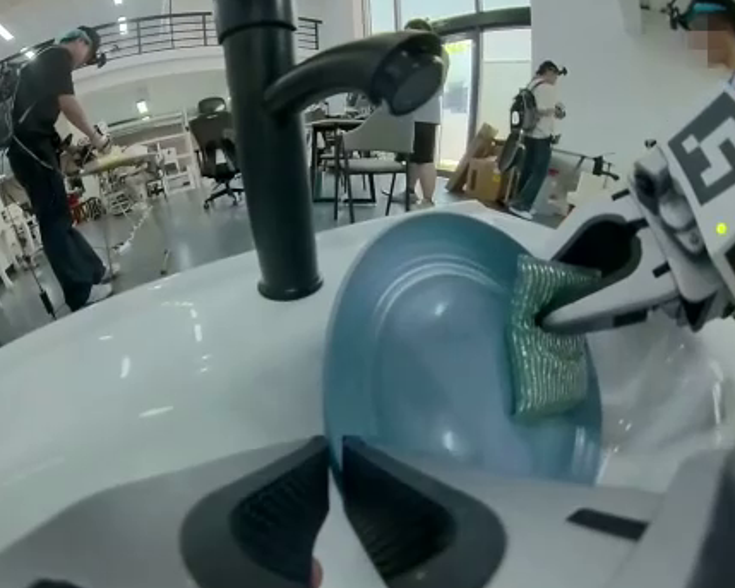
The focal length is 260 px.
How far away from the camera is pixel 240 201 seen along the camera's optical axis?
261.9 cm

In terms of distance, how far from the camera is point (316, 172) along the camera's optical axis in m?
2.397

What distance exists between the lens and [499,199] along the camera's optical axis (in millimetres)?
2800

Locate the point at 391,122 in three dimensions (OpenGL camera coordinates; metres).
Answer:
(0.153, 0.960, -1.323)

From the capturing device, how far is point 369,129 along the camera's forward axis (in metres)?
1.325

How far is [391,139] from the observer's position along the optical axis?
1.387 meters

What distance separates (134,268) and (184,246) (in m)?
0.378

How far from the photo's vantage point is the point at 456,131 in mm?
3734

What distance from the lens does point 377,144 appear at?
1.387m

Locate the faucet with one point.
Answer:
(262, 131)

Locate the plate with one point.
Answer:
[442, 369]

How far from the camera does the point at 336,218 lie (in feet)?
6.280

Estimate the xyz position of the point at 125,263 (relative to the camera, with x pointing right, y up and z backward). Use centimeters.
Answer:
(-158.7, 23.7, -128.1)
